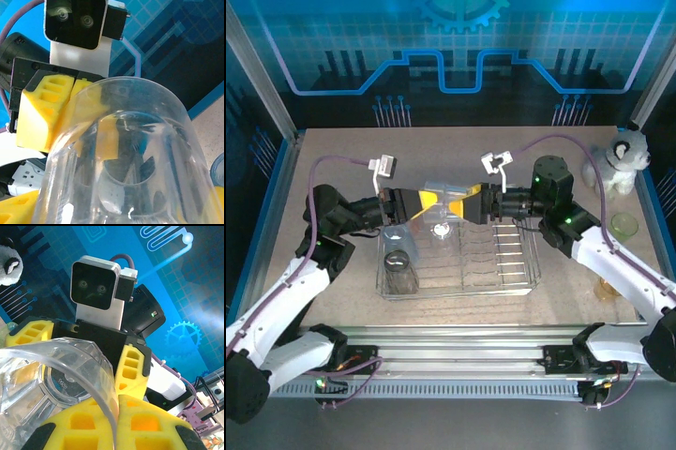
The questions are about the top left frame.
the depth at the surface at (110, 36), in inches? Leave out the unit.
6.8

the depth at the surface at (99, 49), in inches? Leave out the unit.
7.0

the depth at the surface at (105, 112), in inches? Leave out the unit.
3.6

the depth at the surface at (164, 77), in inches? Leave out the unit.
27.2

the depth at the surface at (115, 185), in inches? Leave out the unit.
2.7

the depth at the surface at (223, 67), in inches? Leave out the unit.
26.9

